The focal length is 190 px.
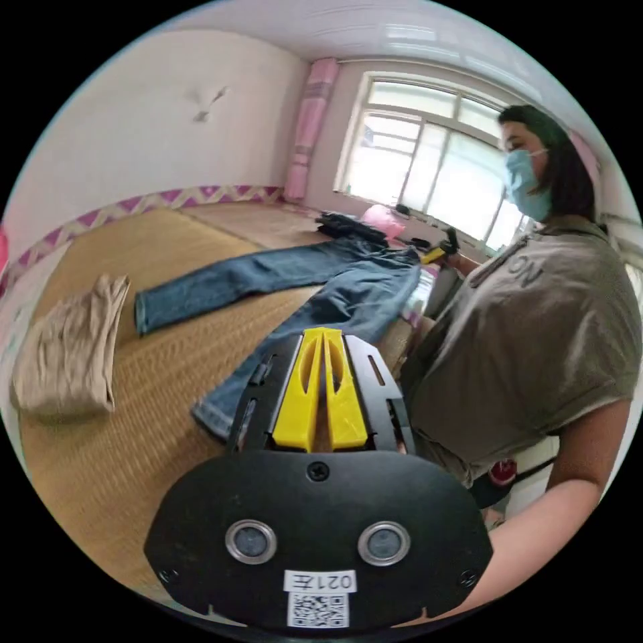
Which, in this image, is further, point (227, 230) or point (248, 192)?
point (248, 192)

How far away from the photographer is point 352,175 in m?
2.250

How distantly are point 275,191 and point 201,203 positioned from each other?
1.309 meters

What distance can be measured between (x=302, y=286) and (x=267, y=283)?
0.119m

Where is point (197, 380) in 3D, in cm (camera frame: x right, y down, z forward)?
(-23.7, 10.1, 29.5)

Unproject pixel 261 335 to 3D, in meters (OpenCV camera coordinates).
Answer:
(-0.145, 0.023, 0.417)

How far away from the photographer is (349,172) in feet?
7.315

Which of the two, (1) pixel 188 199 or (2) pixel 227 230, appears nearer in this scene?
(2) pixel 227 230

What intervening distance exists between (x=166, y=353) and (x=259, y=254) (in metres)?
0.567

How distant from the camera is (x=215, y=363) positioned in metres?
0.333

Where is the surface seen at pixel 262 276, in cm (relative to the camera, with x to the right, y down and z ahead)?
(-20.8, -16.3, 59.6)

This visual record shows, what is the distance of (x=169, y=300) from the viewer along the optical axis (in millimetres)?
415

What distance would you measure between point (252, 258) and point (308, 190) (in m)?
2.619

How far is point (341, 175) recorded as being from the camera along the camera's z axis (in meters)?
2.240

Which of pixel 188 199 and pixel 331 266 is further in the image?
pixel 188 199

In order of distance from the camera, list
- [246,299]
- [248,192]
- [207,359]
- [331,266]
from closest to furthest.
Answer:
1. [207,359]
2. [246,299]
3. [331,266]
4. [248,192]

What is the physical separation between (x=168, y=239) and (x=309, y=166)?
260.8cm

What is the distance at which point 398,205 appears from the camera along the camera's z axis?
2028mm

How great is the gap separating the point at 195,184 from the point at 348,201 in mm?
2048

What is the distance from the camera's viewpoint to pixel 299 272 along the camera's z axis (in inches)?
27.59

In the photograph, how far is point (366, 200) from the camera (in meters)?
2.234

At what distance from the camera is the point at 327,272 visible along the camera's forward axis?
2.515ft

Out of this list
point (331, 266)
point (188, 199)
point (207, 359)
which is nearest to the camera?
point (207, 359)
